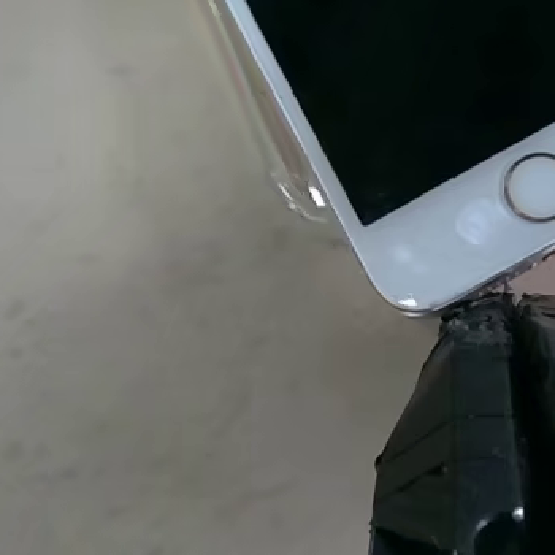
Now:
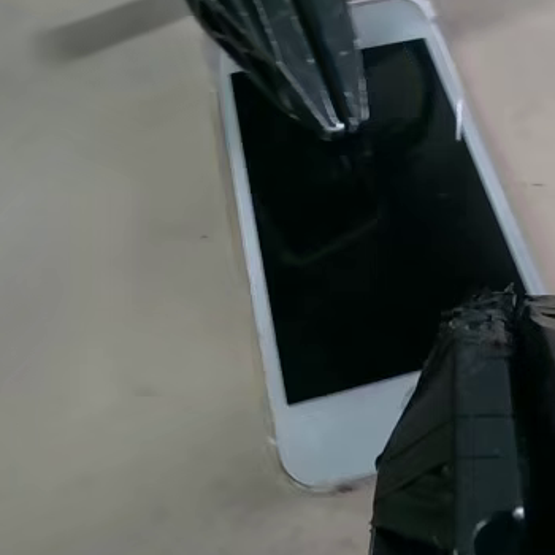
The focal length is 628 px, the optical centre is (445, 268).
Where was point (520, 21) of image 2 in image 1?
out of view
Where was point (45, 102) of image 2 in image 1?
out of view
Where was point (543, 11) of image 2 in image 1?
out of view
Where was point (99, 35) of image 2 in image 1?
out of view
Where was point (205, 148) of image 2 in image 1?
out of view
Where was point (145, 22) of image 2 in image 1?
out of view
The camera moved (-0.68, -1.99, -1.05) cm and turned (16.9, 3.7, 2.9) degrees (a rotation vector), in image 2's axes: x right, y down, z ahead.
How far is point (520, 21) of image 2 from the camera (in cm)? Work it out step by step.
In image 1: out of view, so can't triangulate
Estimated depth ≈ 16.3 cm
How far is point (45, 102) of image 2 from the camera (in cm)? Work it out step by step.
In image 1: out of view, so can't triangulate
Estimated depth ≈ 15.0 cm
